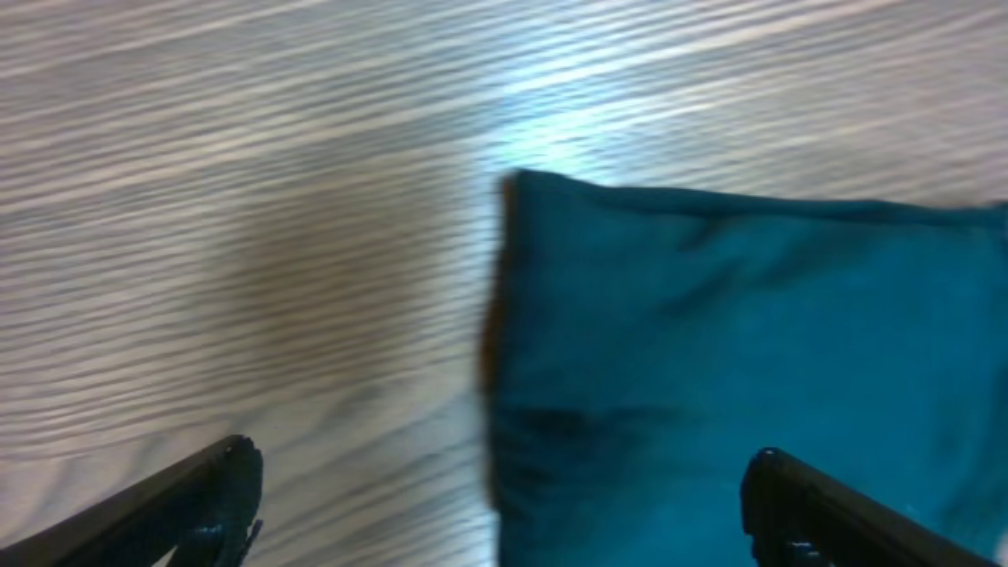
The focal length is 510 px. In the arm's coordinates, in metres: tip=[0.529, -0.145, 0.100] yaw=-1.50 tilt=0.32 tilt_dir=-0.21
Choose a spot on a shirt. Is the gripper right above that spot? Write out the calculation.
Shirt: at (741, 347)
Going straight down, the gripper lands at: (479, 334)
Error right in the picture ≈ 0.099 m
Error up in the picture ≈ -0.004 m
Picture right, in the arm's axes = (cos(yaw), sin(yaw)) = (cos(-1.50), sin(-1.50)) = (0.071, -0.997)
Picture up, in the arm's axes = (-sin(yaw), cos(yaw)) = (0.997, 0.071)
Move = error right × picture right + error up × picture up = 0.099 × (0.071, -0.997) + (-0.004) × (0.997, 0.071) = (0.003, -0.099) m
Goal = tip + move = (0.529, -0.145) + (0.003, -0.099) = (0.532, -0.244) m
Length of the move = √(0.003² + (-0.099)²) = 0.099 m
Lined up (within 0.02 m)? 0.099 ≥ 0.02, so no
